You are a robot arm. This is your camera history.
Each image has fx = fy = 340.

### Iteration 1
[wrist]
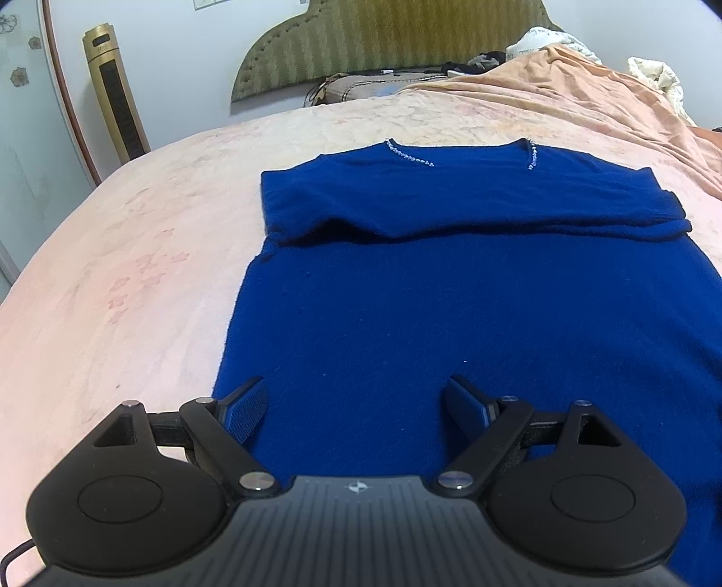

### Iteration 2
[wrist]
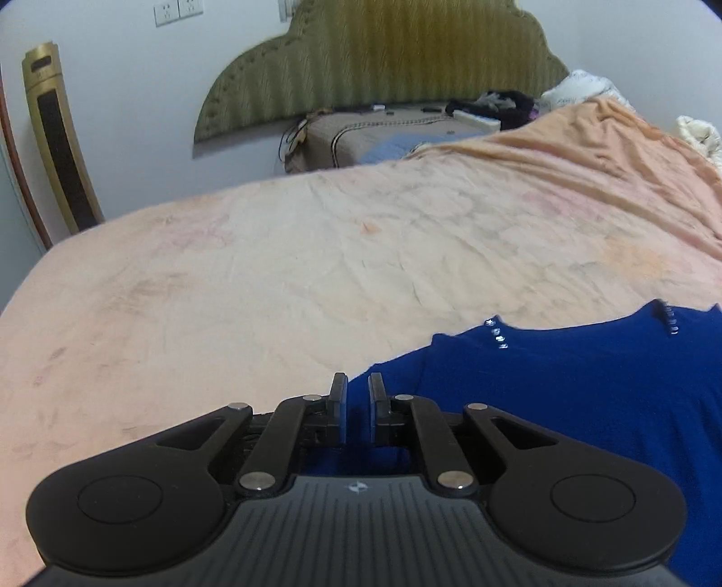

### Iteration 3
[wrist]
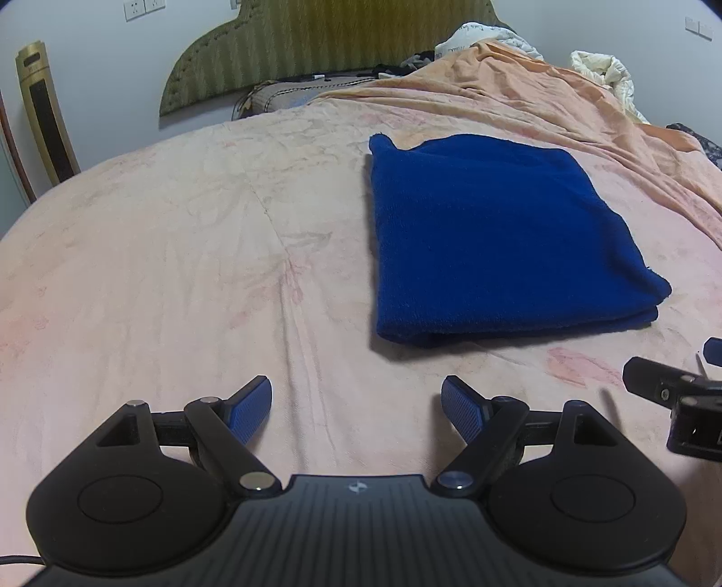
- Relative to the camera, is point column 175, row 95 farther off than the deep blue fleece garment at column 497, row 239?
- yes
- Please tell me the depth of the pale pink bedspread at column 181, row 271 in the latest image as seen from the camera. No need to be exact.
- Its depth is about 25 centimetres.
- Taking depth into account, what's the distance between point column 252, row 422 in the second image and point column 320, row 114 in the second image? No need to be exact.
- It's about 119 centimetres.
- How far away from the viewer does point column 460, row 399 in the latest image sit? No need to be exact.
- 12 centimetres, roughly.
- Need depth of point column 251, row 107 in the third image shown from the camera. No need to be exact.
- Its depth is about 110 centimetres.
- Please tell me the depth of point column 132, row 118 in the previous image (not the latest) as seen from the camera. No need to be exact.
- Roughly 85 centimetres.
